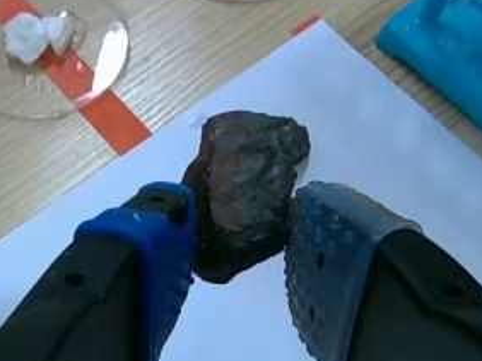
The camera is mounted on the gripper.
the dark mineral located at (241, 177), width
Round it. Roughly 2 cm.
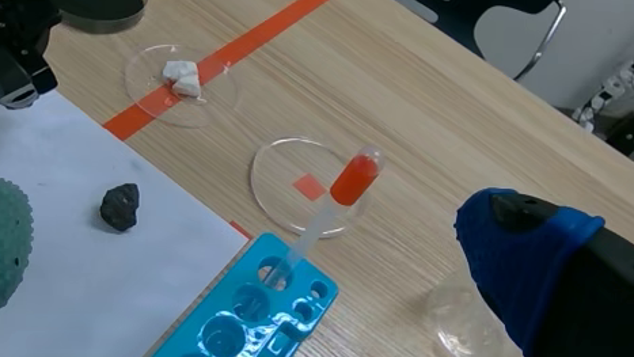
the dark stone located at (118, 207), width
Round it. Roughly 2 cm.
